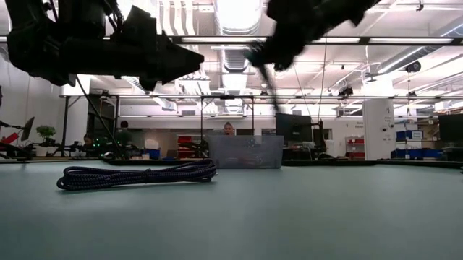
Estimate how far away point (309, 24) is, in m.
0.336
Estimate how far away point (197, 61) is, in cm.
39.9
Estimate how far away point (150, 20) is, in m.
0.314
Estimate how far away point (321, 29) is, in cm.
41.4
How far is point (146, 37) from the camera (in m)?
0.311
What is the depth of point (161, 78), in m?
0.429
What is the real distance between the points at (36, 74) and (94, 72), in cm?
8.2
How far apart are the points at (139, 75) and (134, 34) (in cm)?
6.3
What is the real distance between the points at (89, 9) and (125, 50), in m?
0.082
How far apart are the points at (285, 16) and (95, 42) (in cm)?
32.3
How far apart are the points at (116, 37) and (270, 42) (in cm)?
25.0
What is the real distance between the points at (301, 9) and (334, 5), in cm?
11.2
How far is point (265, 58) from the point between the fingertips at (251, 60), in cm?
2.6
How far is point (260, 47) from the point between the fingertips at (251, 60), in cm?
2.7
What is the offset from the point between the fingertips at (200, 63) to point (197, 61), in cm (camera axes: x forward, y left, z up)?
-2.7, 0.1, -0.5
